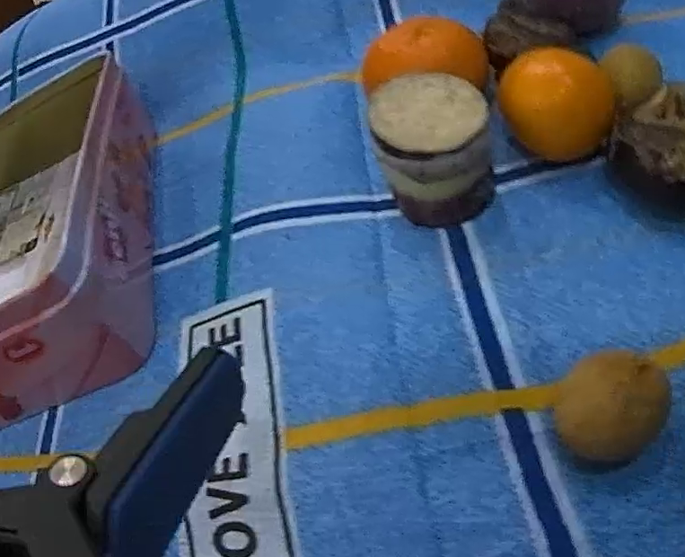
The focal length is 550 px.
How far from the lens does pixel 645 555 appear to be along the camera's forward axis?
0.316 feet

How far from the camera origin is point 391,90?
0.542 feet

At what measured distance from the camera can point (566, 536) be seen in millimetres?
106

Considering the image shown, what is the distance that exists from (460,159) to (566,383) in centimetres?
7.3

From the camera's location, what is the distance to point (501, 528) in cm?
11.2

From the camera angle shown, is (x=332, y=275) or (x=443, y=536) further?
(x=332, y=275)

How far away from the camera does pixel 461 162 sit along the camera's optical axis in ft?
0.50

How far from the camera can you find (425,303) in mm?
155

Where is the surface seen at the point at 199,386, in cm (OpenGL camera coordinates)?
(-2.7, -2.0, -10.0)

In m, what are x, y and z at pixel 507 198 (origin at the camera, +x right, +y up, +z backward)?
(0.053, 0.026, -0.170)

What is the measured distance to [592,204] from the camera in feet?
0.52

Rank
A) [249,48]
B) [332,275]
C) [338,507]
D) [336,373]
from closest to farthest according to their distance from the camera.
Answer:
[338,507], [336,373], [332,275], [249,48]

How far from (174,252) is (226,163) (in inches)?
1.73

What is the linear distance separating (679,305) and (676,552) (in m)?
0.07

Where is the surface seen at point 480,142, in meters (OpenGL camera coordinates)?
(0.040, 0.040, -0.153)

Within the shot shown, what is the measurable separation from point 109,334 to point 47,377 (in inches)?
1.30

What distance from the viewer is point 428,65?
178mm

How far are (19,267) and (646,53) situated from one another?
288 mm

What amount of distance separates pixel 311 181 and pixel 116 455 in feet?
0.45

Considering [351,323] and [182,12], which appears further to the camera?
[182,12]

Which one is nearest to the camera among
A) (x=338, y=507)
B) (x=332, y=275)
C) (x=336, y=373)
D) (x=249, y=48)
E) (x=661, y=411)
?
(x=661, y=411)

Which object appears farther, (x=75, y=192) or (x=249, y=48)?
(x=249, y=48)

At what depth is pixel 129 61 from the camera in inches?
10.86
